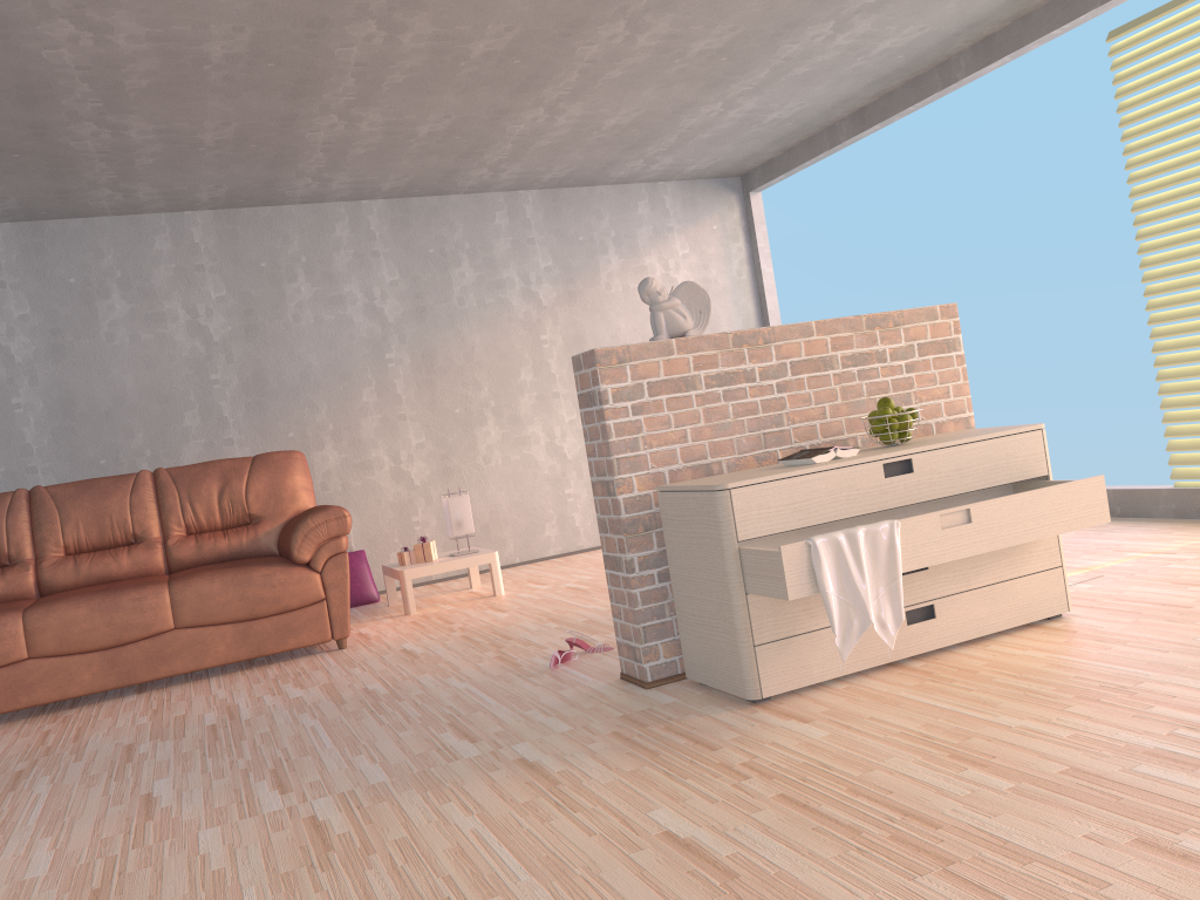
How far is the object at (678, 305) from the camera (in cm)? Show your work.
Endpoints: (641, 300), (710, 300)
Real size ~ 22.4 cm
Size in the image = 710 - 641 = 69 px
Focal length ~ 1040 px
Depth = focal length * real size / size in the image = 1040 * 22.4 / 69 = 337.6 cm
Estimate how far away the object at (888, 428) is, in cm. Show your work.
Endpoints: (864, 427), (920, 418)
Real size ~ 18.0 cm
Size in the image = sqrt((920 - 864)**2 + (427 - 418)**2) = 57 px
Depth = focal length * real size / size in the image = 1040 * 18.0 / 57 = 328.4 cm
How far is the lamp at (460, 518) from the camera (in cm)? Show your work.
Endpoints: (456, 492), (466, 552)
Real size ~ 34.3 cm
Size in the image = sqrt((466 - 456)**2 + (552 - 492)**2) = 61 px
Depth = focal length * real size / size in the image = 1040 * 34.3 / 61 = 584.8 cm
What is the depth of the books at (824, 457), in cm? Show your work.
Endpoints: (780, 461), (859, 450)
Real size ~ 24.2 cm
Size in the image = sqrt((859 - 780)**2 + (461 - 450)**2) = 80 px
Depth = focal length * real size / size in the image = 1040 * 24.2 / 80 = 314.6 cm
